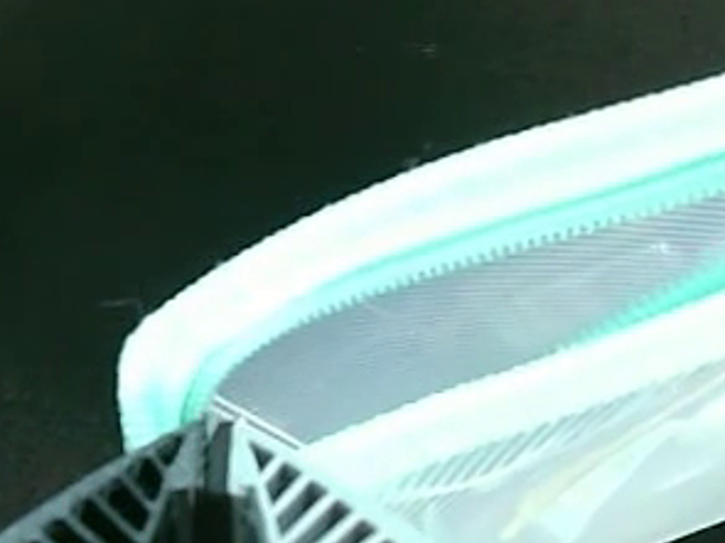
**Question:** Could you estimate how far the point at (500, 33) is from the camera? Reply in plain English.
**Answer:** Estimated at 27.8 centimetres.

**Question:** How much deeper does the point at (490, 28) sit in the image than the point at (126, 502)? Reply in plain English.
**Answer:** It's 16.1 centimetres deeper.

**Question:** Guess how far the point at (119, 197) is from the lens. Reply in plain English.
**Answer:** I'd say 26.4 centimetres.

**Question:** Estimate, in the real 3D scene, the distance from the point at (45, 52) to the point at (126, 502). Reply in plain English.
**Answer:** ~17.4 centimetres

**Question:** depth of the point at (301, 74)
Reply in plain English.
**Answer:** 27.1 centimetres.

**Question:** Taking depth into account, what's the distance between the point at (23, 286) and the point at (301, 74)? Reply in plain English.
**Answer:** ~8.4 centimetres

